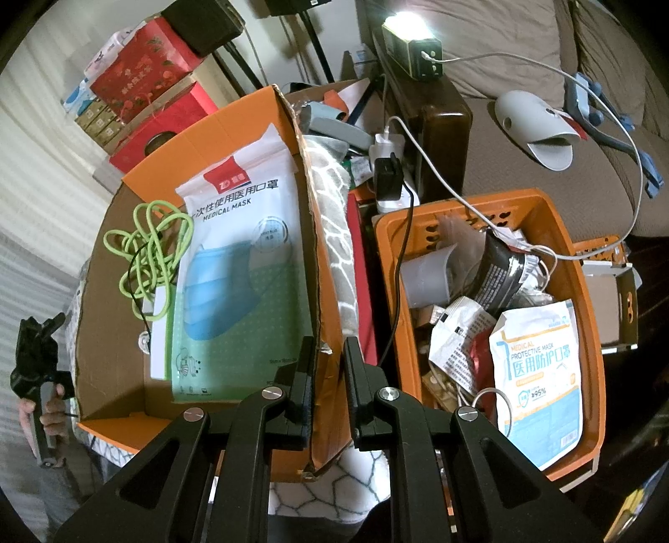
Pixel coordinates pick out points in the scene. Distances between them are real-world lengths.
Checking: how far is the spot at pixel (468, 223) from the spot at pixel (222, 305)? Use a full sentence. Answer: The actual distance between the spot at pixel (468, 223) and the spot at pixel (222, 305) is close to 25.7 centimeters.
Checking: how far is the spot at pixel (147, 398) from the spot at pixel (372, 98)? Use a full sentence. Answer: The actual distance between the spot at pixel (147, 398) and the spot at pixel (372, 98) is close to 71.7 centimeters.
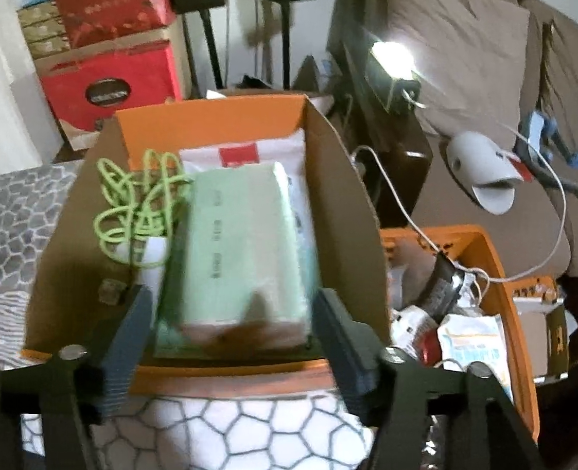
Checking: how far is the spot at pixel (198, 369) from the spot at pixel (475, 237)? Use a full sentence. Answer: The actual distance between the spot at pixel (198, 369) and the spot at pixel (475, 237) is close to 44.4 centimeters.
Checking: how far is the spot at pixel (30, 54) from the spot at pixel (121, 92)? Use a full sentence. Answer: The actual distance between the spot at pixel (30, 54) and the spot at pixel (121, 92) is close to 32.1 centimeters.
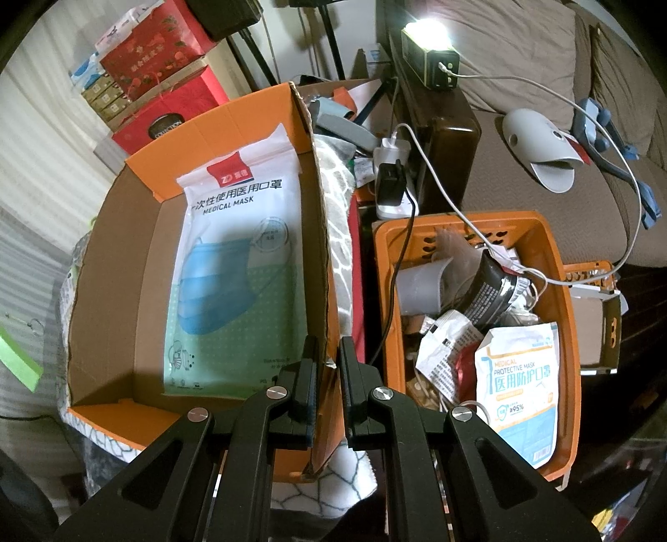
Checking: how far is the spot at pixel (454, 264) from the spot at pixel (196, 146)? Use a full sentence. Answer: The actual distance between the spot at pixel (454, 264) and the spot at pixel (196, 146) is close to 32.6 centimeters.
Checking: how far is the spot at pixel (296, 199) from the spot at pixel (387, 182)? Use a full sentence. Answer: The actual distance between the spot at pixel (296, 199) and the spot at pixel (387, 182) is close to 20.3 centimeters.
